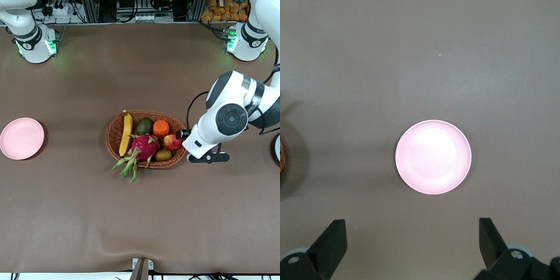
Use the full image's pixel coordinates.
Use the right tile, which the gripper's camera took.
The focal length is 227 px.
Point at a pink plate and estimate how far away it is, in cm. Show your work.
Position in the image: (433, 156)
Edges: (406, 130), (459, 183)
Apparent span = √((459 - 406)² + (183 - 130)²) = 75 px
Physical span ≈ 19.7 cm
Distance from the camera = focal length × physical span / apparent span = 227 × 19.7 / 75 = 59.6 cm
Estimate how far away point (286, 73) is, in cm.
58.1
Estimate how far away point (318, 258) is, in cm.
11.4
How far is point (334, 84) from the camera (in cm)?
58.4
